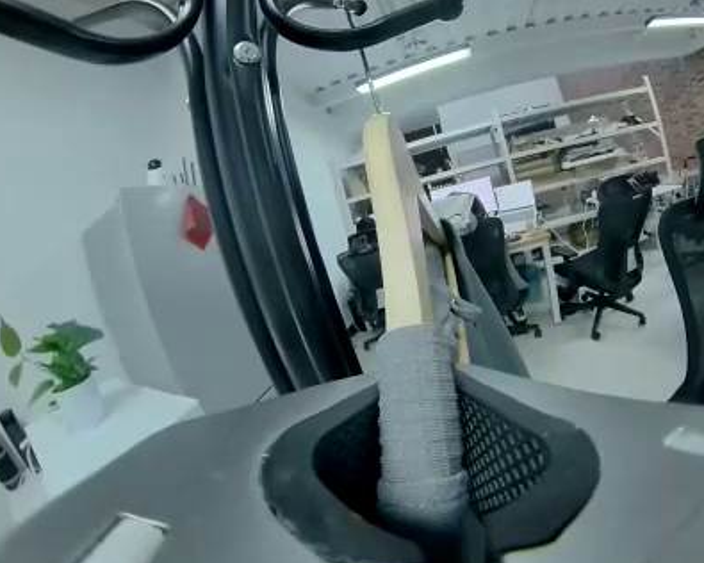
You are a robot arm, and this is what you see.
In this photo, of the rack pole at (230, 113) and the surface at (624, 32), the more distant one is the surface at (624, 32).
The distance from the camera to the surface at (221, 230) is 4.8 inches.
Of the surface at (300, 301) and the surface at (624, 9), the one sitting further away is the surface at (624, 9).
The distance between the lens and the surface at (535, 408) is 2.5 inches.
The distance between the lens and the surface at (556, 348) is 60.2 inches.
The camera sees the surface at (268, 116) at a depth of 4.2 inches.
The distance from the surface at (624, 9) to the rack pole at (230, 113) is 160.6 inches.
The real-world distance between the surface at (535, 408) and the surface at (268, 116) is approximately 5.8 inches.
